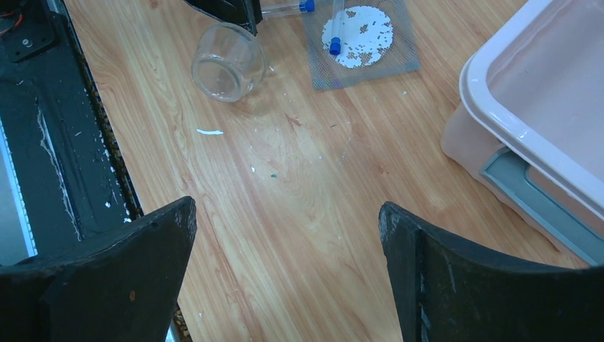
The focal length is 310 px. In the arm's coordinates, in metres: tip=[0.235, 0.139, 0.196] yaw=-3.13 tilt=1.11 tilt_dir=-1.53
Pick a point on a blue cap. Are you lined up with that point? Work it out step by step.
Blue cap: pixel (334, 46)
Spot straight below the gripper: (308, 225)
Offset right in the image ≈ 0.034 m
Offset up in the image ≈ 0.203 m
Image right, in the arm's axes = (cos(yaw), sin(yaw)) = (cos(-3.13), sin(-3.13)) = (-1.000, -0.012)
Image up, in the arm's axes = (-sin(yaw), cos(yaw)) = (0.012, -1.000)
Move = offset right × image right + offset up × image up = 0.034 × (-1.000, -0.012) + 0.203 × (0.012, -1.000) = (-0.032, -0.203) m
New position = tip + move = (0.235, 0.139) + (-0.032, -0.203) = (0.203, -0.064) m
Distance to move = √((-0.032)² + (-0.203)²) = 0.206 m
Lined up (within 0.02 m)? 0.206 ≥ 0.02, so no
